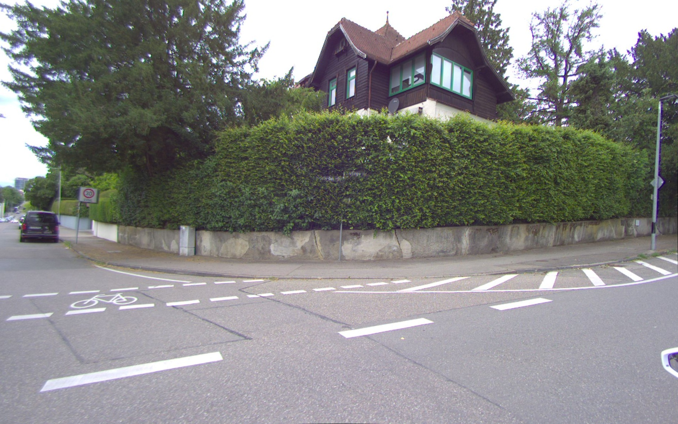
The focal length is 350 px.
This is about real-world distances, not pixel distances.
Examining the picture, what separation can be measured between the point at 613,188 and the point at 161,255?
68.4ft

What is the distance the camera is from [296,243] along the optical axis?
12.3 meters

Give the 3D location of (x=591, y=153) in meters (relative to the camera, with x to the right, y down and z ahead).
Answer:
(10.98, -2.56, 15.26)

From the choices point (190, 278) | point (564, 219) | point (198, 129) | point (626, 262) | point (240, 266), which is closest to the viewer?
point (190, 278)

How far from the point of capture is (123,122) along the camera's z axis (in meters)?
12.1

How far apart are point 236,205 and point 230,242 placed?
1.52 metres

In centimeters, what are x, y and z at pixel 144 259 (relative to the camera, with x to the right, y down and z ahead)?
(-711, 157, 1253)

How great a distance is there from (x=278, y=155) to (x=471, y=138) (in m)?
6.77

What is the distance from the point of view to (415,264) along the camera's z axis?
34.8ft

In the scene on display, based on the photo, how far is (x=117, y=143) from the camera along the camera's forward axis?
480 inches

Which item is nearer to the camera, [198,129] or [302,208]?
[302,208]

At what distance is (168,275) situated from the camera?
9.44 meters

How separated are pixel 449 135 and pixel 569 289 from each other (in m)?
6.17

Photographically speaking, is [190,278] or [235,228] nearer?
[190,278]

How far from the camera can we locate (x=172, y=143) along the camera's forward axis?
44.2ft

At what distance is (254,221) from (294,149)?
2912 millimetres

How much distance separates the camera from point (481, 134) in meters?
12.2

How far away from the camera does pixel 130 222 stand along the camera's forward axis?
19.2 meters

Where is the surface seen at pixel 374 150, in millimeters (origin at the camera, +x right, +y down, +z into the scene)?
(1086, -2054, 11606)

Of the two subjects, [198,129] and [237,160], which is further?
[198,129]

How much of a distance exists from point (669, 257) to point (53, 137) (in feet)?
69.6

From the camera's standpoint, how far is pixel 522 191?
43.6ft

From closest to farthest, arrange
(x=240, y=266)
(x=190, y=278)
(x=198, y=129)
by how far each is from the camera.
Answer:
(x=190, y=278) < (x=240, y=266) < (x=198, y=129)
